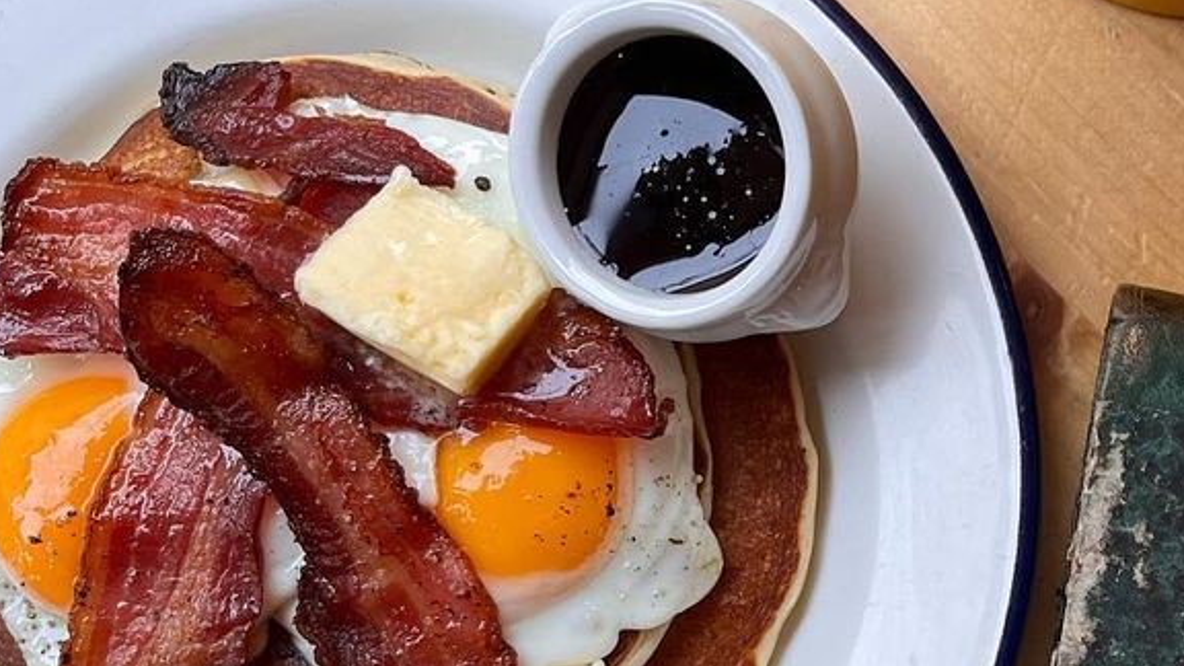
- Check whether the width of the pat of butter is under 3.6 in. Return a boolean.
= True
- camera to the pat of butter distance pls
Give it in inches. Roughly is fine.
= 20
